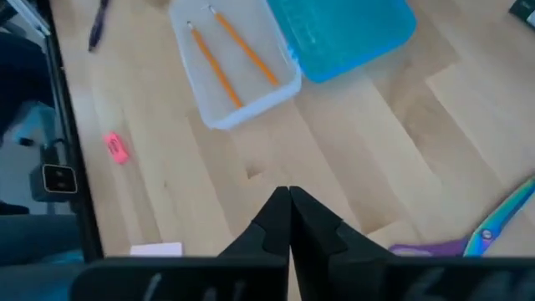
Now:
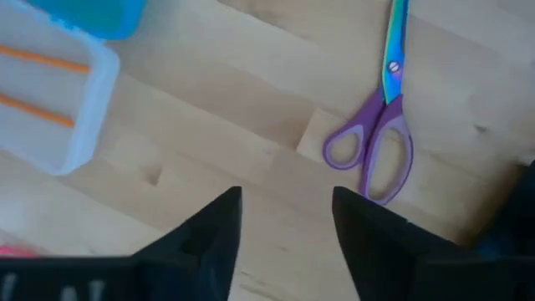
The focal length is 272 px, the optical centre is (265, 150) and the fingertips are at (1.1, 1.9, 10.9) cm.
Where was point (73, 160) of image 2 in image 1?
[220, 123]
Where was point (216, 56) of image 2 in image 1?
[360, 133]
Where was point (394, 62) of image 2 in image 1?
[488, 231]
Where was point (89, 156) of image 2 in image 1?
[228, 128]
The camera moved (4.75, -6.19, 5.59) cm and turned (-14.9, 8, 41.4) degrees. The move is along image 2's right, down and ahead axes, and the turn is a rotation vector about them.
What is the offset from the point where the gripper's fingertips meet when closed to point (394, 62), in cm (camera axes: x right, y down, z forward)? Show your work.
In image 1: (488, 231)
Lens distortion: small
Without the rotation = (488, 231) rotated by (14.9, -8, -41.4) degrees = (413, 18)
Disparity in y = 18 - 62 = -44 px
Pixels from centre = 18 - 150 = -132 px
Depth = (focal length * move down - pixels from centre * move ahead) / disparity = (272 * (-6.19) - (-132) * 5.59) / (-44) = (-1683.68 - (-737.88)) / (-44) = -945.8 / (-44) = 21.5 cm
Right of the camera = (x - centre x) * depth / focal length = (394 - 265) * 21.5 / 272 = 10.2 cm
Down from the camera = (y - centre y) * depth / focal length = (62 - 150) * 21.5 / 272 = -7.0 cm
From the fingertips = (right, down, depth) - fingertips = (10.2, -7.0, 21.5) - (1.1, 1.9, 10.9) = (9.1, -8.9, 10.6) cm
Would closing now pinch that exact spot? no
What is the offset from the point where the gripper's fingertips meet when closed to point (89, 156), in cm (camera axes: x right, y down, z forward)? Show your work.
In image 1: (228, 128)
Lens distortion: small
Without the rotation = (228, 128) rotated by (14.9, -8, -41.4) degrees = (158, 105)
Disparity in x = 158 - 89 = 69 px
Pixels from centre = 158 - 265 = -107 px
Depth = (focal length * move right - pixels from centre * move ahead) / disparity = (272 * 4.75 - (-107) * 5.59) / 69 = (1292 - (-598.13)) / 69 = 1890.13 / 69 = 27.4 cm
Right of the camera ≈ -17.9 cm
Down from the camera ≈ 0.7 cm
From the fingertips = (right, down, depth) - fingertips = (-17.9, 0.7, 27.4) - (1.1, 1.9, 10.9) = (-19.0, -1.2, 16.5) cm
Would closing now pinch that exact spot? no
